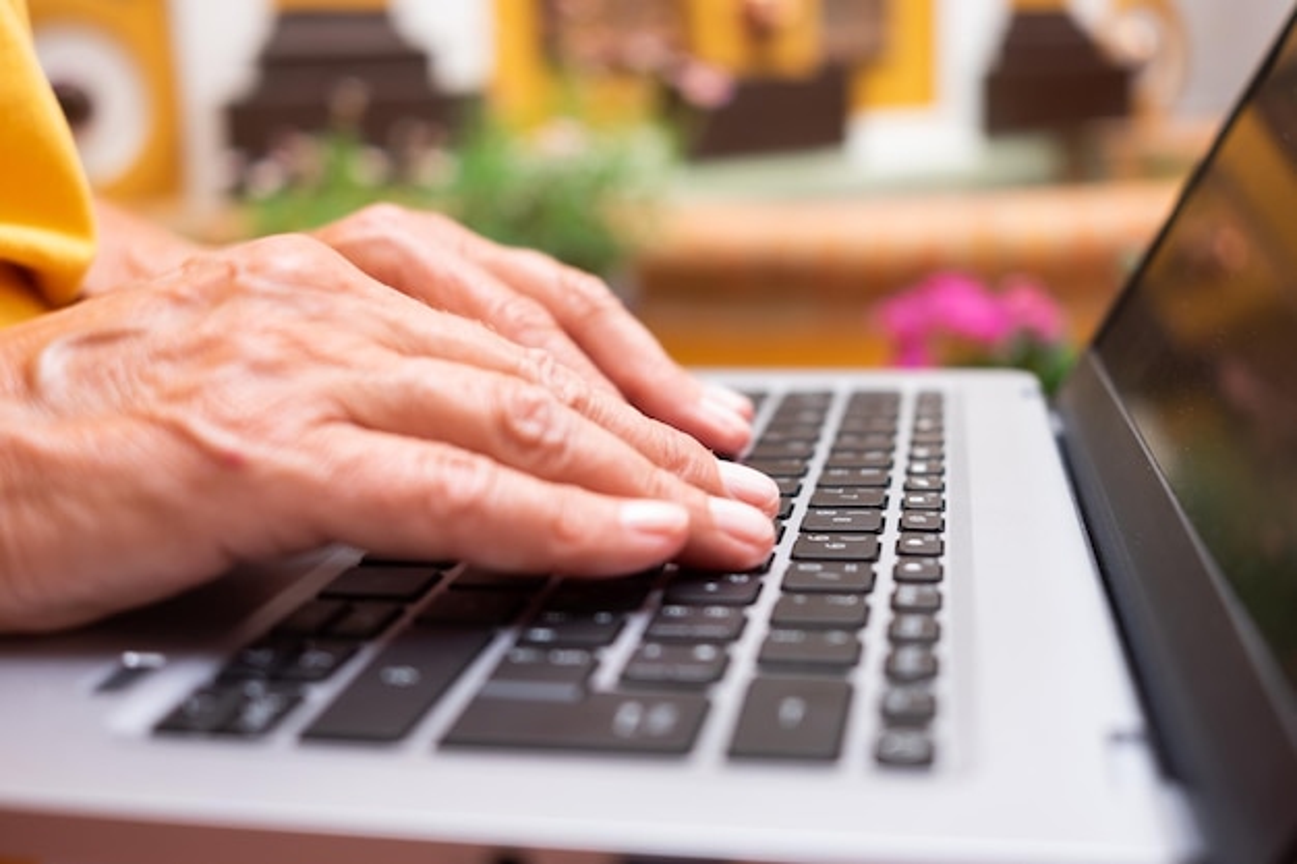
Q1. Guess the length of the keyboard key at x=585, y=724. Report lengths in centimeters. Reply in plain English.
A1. The longest side of the keyboard key at x=585, y=724 is approximately 3.5 cm.

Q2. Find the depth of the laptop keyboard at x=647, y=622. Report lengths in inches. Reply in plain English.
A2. The distance from the camera to the laptop keyboard at x=647, y=622 is 13.7 in.

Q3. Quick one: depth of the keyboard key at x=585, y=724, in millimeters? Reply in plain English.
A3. The estimated depth of the keyboard key at x=585, y=724 from the camera is 316 mm.

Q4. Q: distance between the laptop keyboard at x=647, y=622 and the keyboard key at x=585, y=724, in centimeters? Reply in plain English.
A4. The laptop keyboard at x=647, y=622 and the keyboard key at x=585, y=724 are 3.6 cm apart.

